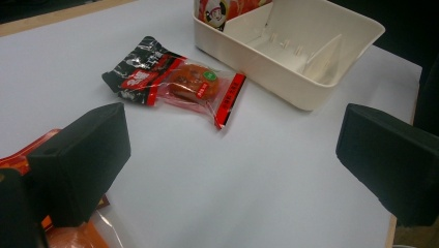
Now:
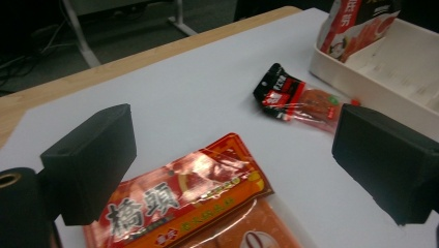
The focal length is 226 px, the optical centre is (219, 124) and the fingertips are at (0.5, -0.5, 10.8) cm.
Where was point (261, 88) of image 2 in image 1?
[120, 68]
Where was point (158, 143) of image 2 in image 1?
out of view
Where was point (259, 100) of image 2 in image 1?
[112, 84]
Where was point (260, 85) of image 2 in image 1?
[121, 64]
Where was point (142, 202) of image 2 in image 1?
out of view
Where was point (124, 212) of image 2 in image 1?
out of view
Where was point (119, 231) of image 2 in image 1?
out of view
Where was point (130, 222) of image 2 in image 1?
out of view
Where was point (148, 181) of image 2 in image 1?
out of view
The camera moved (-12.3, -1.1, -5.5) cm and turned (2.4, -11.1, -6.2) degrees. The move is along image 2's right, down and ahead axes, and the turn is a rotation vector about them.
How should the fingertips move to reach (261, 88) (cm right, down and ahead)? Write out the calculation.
Match in image 1: (120, 68)
Lens distortion: small
With the camera's turn undone = (120, 68) rotated by (-2.4, 11.1, 6.2) degrees = (175, 74)
Parallax in x = 175 - 261 = -86 px
Pixels from centre = 175 - 219 = -44 px
Depth = (focal length * move right - pixels from centre * move ahead) / parallax = (226 * (-12.3) - (-44) * (-5.5)) / (-86) = (-2779.8 - 242) / (-86) = -3021.8 / (-86) = 35.1 cm
Right of the camera = (x - centre x) * depth / focal length = (261 - 219) * 35.1 / 226 = 6.5 cm
Down from the camera = (y - centre y) * depth / focal length = (88 - 124) * 35.1 / 226 = -5.6 cm
From the fingertips = (right, down, depth) - fingertips = (6.5, -5.6, 35.1) - (0.5, -0.5, 10.8) = (6.0, -5.1, 24.3) cm
If I closed now, would that point be between the fingertips? no
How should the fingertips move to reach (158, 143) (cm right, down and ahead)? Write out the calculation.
Match in image 1: out of view, so can't triangulate
Depth by eye ~ 28.9 cm
Right of the camera = (x - centre x) * depth / focal length = (158 - 219) * 28.9 / 226 = -7.8 cm
Down from the camera = (y - centre y) * depth / focal length = (143 - 124) * 28.9 / 226 = 2.4 cm
From the fingertips = (right, down, depth) - fingertips = (-7.8, 2.4, 28.9) - (0.5, -0.5, 10.8) = (-8.3, 2.9, 18.1) cm
If I closed now, would that point be between the fingertips? no
